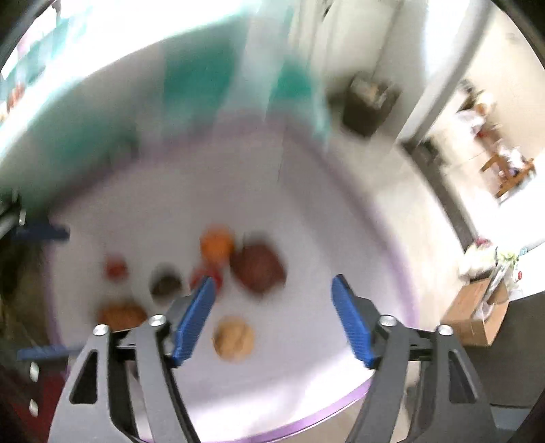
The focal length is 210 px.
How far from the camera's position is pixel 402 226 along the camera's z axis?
2.535 ft

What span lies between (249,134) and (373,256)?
167 mm

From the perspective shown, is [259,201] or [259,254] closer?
[259,254]

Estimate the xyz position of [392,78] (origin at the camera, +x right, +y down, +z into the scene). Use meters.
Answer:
(0.611, -0.751, 0.740)

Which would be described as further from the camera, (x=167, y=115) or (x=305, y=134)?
(x=305, y=134)

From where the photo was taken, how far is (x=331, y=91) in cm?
91.2

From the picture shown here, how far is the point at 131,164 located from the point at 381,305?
278 millimetres

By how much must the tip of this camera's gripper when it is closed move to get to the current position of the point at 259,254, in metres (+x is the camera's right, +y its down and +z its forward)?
(-0.015, -0.009, 0.074)

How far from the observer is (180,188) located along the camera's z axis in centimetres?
22.1

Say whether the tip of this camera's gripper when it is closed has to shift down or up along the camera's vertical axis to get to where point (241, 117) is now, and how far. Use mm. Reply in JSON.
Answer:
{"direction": "up", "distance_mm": 136}

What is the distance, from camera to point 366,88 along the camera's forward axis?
0.731m

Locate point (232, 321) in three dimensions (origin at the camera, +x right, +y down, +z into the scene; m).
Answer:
(-0.046, 0.109, 0.217)

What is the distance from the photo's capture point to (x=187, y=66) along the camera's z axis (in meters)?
0.102

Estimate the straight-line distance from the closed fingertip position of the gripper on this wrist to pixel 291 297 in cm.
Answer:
11.5

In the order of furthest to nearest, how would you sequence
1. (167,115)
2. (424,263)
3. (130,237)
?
(424,263), (130,237), (167,115)

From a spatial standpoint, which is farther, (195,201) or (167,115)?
(195,201)

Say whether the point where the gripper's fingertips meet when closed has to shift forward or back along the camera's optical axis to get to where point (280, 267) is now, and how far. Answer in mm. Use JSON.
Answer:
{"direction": "forward", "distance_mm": 71}

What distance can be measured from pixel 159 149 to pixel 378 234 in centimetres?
21.5

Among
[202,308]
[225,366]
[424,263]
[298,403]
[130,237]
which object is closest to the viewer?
[202,308]

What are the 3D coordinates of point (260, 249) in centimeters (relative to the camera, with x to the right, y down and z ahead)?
(-1.3, 2.3, 20.6)

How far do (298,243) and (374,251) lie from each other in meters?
0.104

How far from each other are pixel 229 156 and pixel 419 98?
1.029 meters

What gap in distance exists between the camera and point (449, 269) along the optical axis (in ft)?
2.299

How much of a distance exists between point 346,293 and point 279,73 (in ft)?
0.546

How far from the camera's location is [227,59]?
10.7cm

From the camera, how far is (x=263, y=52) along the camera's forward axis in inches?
4.35

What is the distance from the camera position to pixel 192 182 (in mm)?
223
